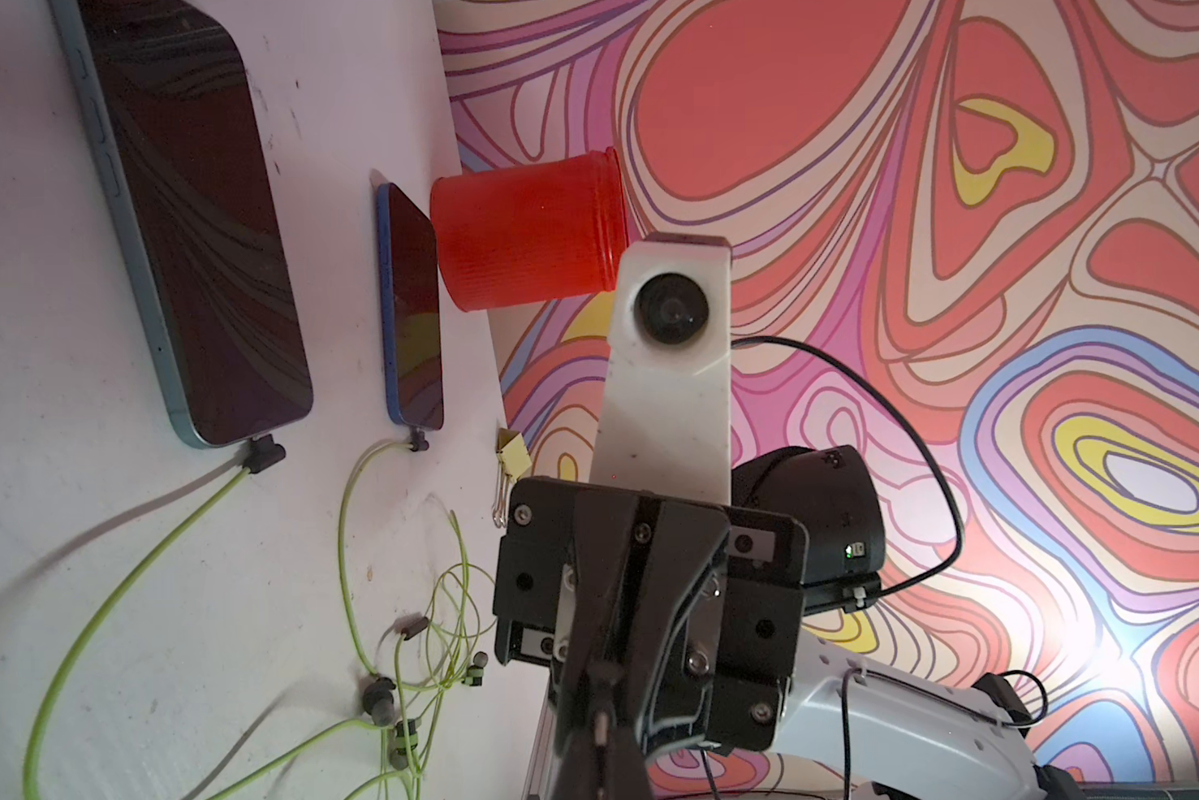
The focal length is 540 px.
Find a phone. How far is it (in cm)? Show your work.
Location: (407, 241)
Endpoints: (404, 194), (416, 427)
Span in pixels = √((416 - 404)² + (427 - 194)²) = 233 px
Actual span ≈ 14.8 cm
Distance = focal length × actual span / span in pixels = 540 × 14.8 / 233 = 34.3 cm
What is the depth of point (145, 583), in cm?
17.3
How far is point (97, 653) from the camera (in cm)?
15.6
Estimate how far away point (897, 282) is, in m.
0.581
